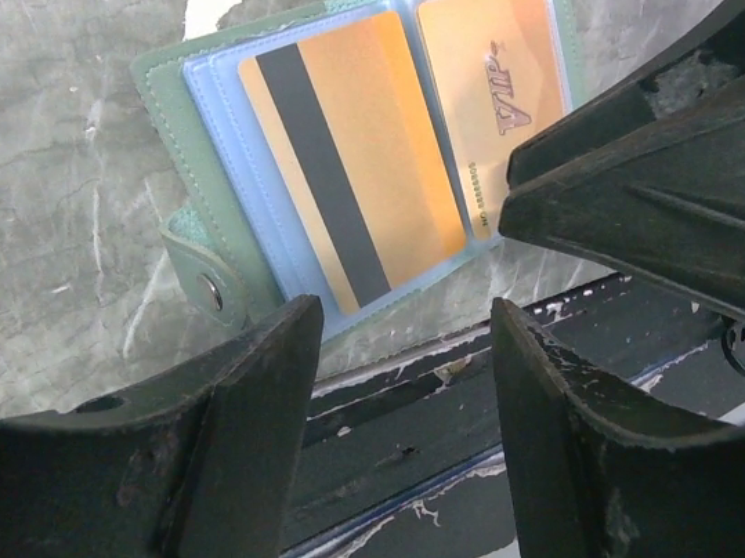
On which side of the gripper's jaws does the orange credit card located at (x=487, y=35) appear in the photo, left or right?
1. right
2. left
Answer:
1.
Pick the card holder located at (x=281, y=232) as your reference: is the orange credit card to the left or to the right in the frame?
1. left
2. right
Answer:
2.
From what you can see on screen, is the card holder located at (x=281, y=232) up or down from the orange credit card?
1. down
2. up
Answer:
1.
